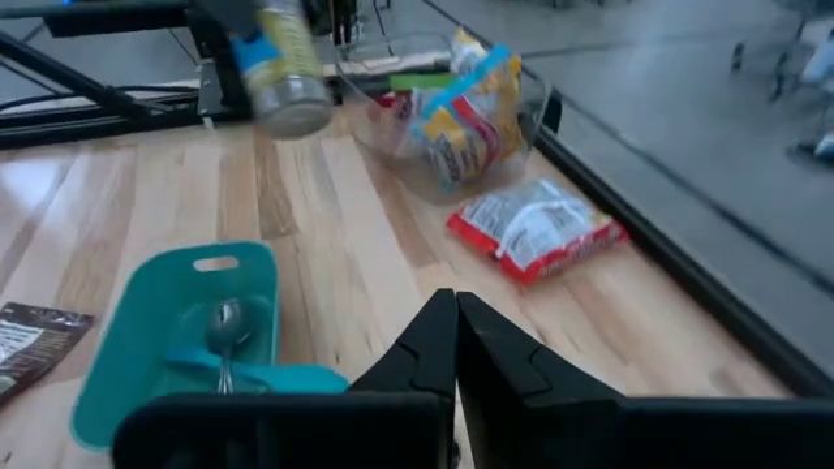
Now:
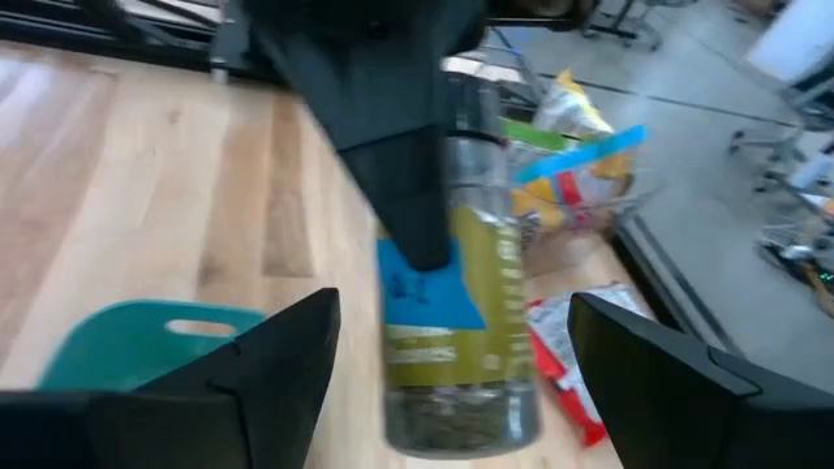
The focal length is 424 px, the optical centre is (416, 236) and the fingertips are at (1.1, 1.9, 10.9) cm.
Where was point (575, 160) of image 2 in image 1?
[461, 87]
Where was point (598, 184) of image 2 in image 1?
[485, 99]
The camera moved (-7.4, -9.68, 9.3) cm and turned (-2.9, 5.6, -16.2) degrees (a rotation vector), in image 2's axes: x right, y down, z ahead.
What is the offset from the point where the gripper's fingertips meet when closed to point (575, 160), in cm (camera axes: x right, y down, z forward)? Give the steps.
Match in image 1: (461, 87)
Lens distortion: small
With the camera's turn undone = (461, 87) rotated by (2.9, -5.6, 16.2) degrees = (463, 77)
Shift in x = 463 - 575 = -112 px
Pixels from centre = 463 - 416 = 47 px
Depth = (focal length * move right - pixels from centre * move ahead) / shift = (424 * (-7.4) - 47 * 9.3) / (-112) = (-3137.6 - 437.1) / (-112) = -3574.7 / (-112) = 31.9 cm
Right of the camera = (x - centre x) * depth / focal length = (575 - 416) * 31.9 / 424 = 12.0 cm
Down from the camera = (y - centre y) * depth / focal length = (160 - 236) * 31.9 / 424 = -5.7 cm
Offset = (right, down, depth) - fingertips = (12.0, -5.7, 31.9) - (1.1, 1.9, 10.9) = (10.9, -7.6, 21.0) cm
Between the fingers? no
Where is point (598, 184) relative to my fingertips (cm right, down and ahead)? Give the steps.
Match in image 1: (485, 99)
Lens distortion: small
With the camera's turn undone = (485, 99) rotated by (2.9, -5.6, 16.2) degrees = (483, 97)
Shift in x = 483 - 598 = -115 px
Pixels from centre = 483 - 416 = 67 px
Depth = (focal length * move right - pixels from centre * move ahead) / shift = (424 * (-7.4) - 67 * 9.3) / (-115) = (-3137.6 - 623.1) / (-115) = -3760.7 / (-115) = 32.7 cm
Right of the camera = (x - centre x) * depth / focal length = (598 - 416) * 32.7 / 424 = 14.0 cm
Down from the camera = (y - centre y) * depth / focal length = (184 - 236) * 32.7 / 424 = -4.0 cm
Offset = (right, down, depth) - fingertips = (14.0, -4.0, 32.7) - (1.1, 1.9, 10.9) = (12.9, -5.9, 21.8) cm
Between the fingers? no
